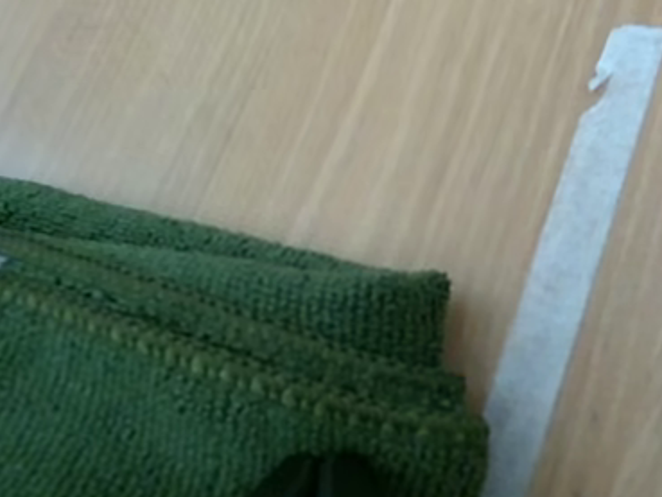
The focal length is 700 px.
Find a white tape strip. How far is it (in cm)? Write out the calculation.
Location: (569, 239)
Endpoints: (519, 304), (580, 323)
Span in pixels = sqrt((580 - 519)^2 + (323 - 304)^2) = 64 px
Real span ≈ 1.2 cm
Distance from the camera = focal length * real span / span in pixels = 700 * 1.2 / 64 = 13.1 cm
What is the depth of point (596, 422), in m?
0.123
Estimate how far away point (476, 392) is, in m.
0.131
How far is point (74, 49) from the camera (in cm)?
19.1
